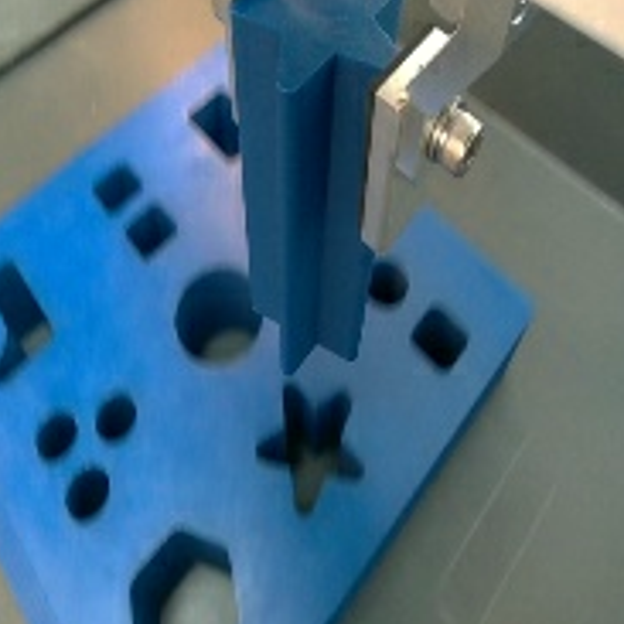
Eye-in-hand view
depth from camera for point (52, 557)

21.3 cm

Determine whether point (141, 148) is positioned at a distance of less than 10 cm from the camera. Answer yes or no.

No

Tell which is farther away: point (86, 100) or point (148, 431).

Point (86, 100)

